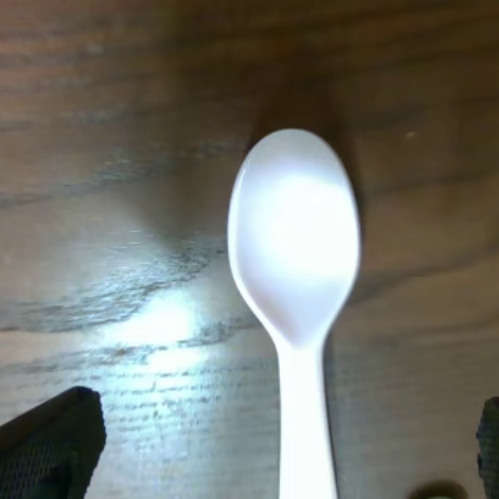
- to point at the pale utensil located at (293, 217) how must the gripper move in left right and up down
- 0.1 centimeters to the right / 3.3 centimeters up
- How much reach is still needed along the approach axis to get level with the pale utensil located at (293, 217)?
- 3.6 centimeters
